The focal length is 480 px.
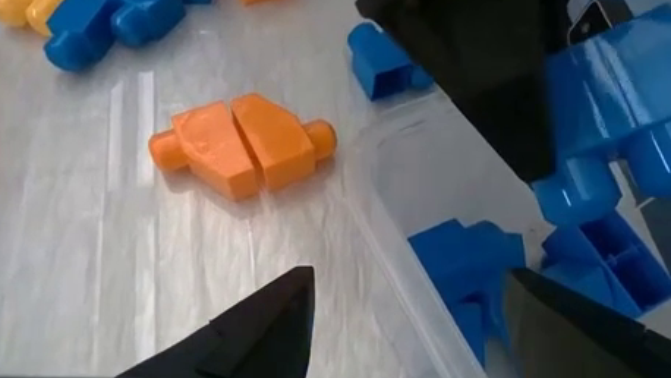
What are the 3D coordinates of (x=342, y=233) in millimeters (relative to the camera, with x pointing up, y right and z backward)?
(-31, 5, -324)

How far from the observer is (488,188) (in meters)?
0.347

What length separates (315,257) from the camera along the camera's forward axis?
1.035 ft

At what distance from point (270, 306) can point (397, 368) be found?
8.89 inches

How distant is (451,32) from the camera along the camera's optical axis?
5.57 inches

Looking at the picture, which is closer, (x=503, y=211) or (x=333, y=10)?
(x=503, y=211)

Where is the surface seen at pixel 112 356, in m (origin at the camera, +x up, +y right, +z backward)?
(-0.099, -0.132, -0.279)

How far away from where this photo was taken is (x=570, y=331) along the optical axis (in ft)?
0.243

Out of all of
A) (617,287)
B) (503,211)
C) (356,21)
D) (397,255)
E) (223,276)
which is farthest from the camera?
(356,21)

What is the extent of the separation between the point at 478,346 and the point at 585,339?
0.198m

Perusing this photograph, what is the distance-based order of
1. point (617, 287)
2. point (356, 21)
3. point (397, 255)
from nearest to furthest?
point (397, 255) → point (617, 287) → point (356, 21)

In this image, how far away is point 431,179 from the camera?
0.348 metres

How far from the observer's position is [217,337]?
7.0 cm

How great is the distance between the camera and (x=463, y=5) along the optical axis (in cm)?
13.7

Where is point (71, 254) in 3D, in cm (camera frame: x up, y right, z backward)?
(-4.2, -17.1, -30.9)

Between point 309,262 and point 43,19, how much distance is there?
284 mm

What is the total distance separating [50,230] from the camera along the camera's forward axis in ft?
1.039

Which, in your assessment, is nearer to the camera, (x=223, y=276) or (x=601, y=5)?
(x=223, y=276)

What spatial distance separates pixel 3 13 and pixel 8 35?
0.063 feet

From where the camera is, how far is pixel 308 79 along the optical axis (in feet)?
1.278

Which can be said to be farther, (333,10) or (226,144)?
(333,10)

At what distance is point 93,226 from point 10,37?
0.643ft

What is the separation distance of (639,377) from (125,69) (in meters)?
0.405
